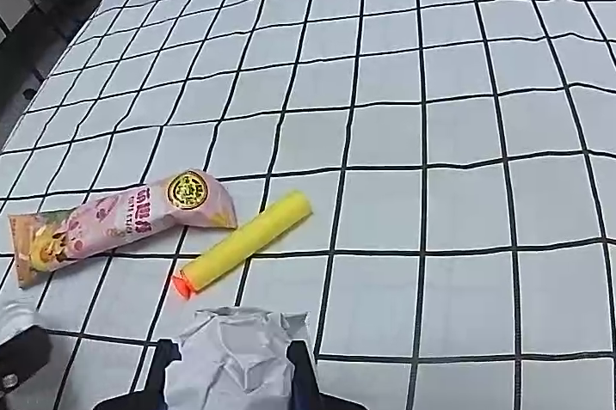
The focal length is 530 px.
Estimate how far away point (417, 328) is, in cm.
19.0
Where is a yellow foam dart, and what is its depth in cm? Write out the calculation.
Position in the image: (291, 209)
Opposite edges: (176, 290), (306, 198)
Size in the image = sqrt((306 - 176)**2 + (290 - 198)**2) = 159 px
Physical size ~ 7.2 cm
Depth = focal length * physical size / size in the image = 530 * 7.2 / 159 = 24.0 cm
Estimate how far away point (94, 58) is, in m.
0.42
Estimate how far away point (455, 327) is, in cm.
18.3
